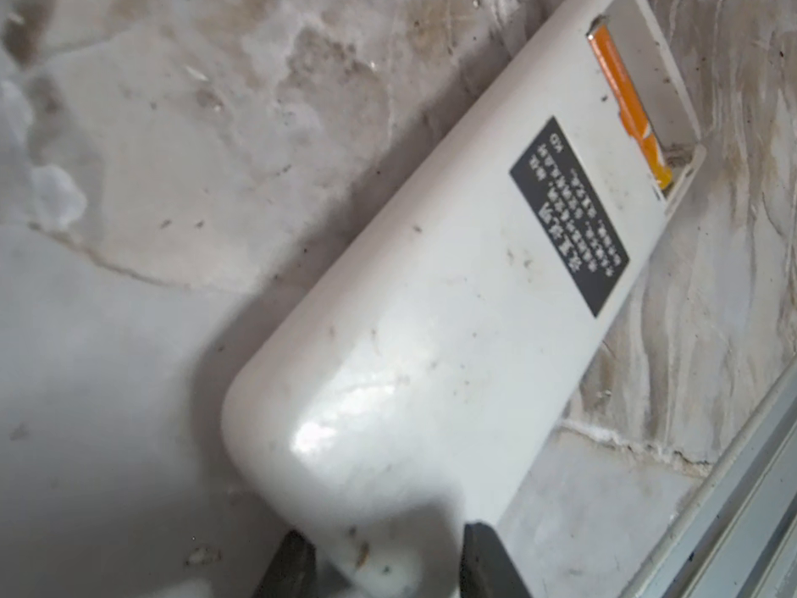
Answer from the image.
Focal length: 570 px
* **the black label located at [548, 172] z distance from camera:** 113 mm
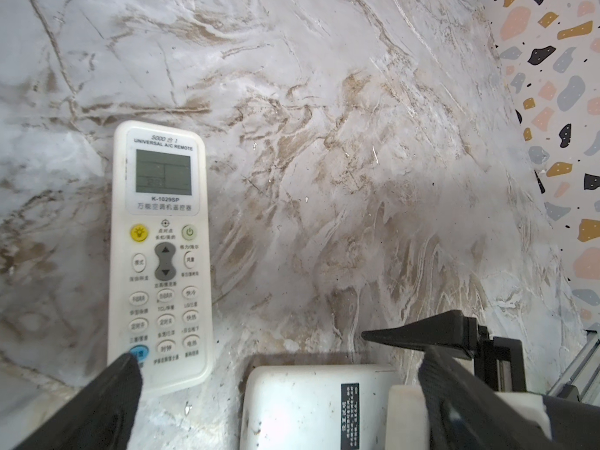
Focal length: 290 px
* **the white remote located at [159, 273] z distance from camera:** 147 mm
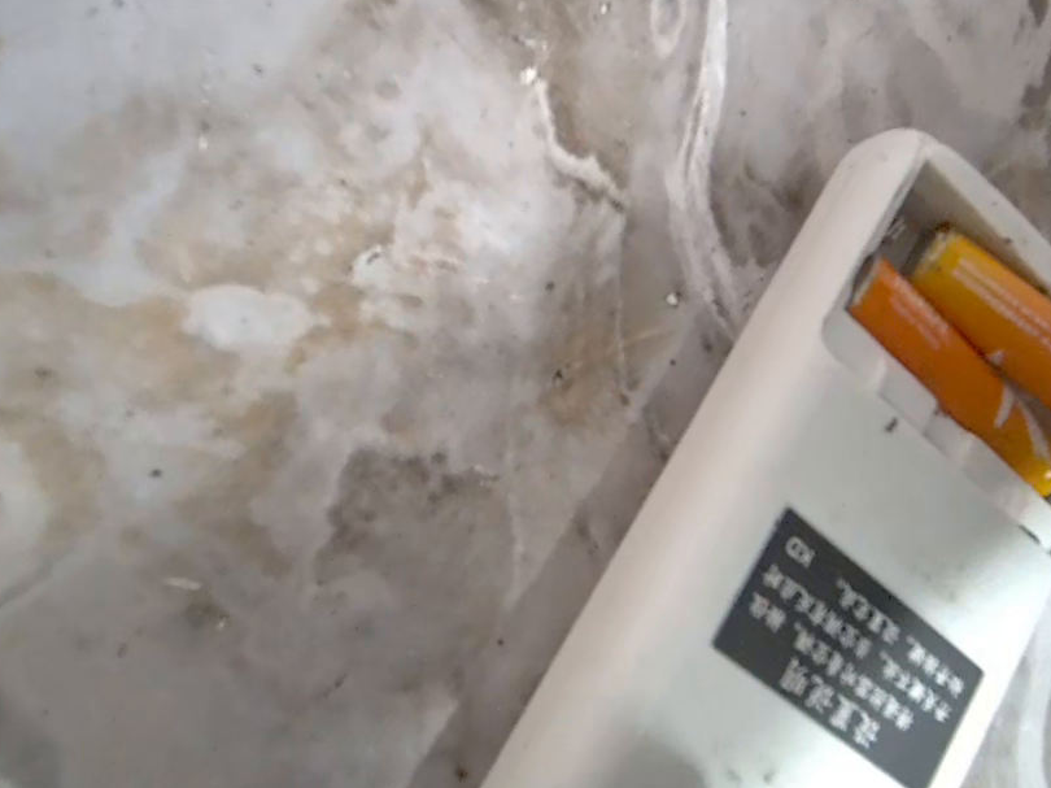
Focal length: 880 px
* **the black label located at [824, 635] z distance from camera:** 102 mm
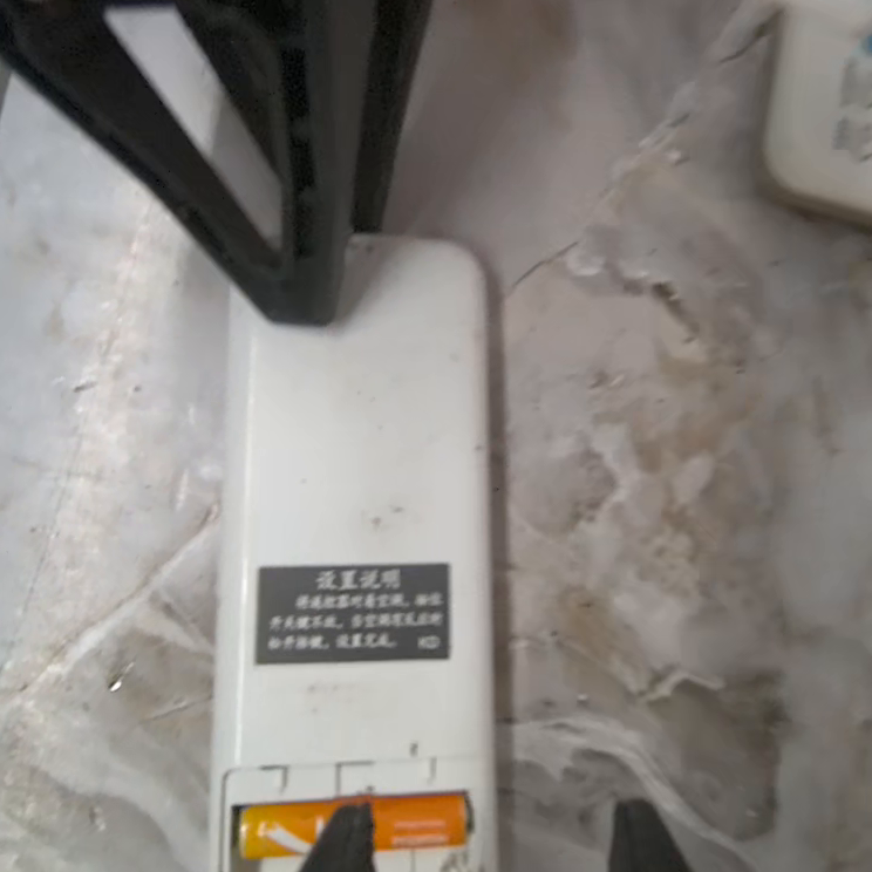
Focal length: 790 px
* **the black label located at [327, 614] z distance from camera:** 152 mm
